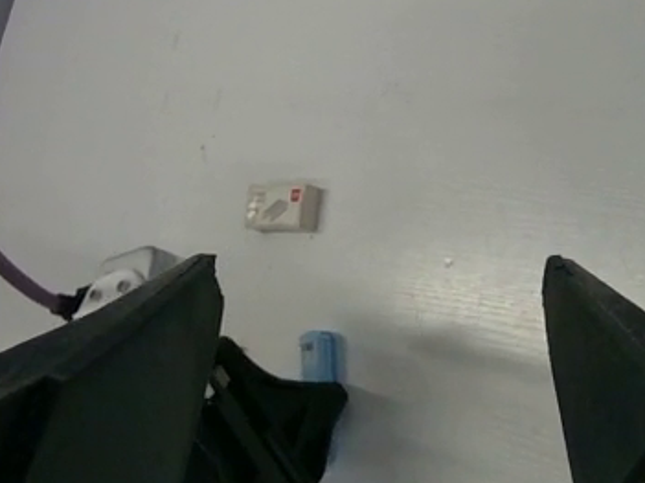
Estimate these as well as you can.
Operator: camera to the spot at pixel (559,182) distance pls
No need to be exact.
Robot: about 0.39 m
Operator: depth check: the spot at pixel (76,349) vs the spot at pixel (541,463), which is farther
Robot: the spot at pixel (541,463)
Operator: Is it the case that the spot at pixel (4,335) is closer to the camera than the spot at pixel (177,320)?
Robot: nope
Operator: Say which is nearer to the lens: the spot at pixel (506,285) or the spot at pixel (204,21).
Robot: the spot at pixel (506,285)
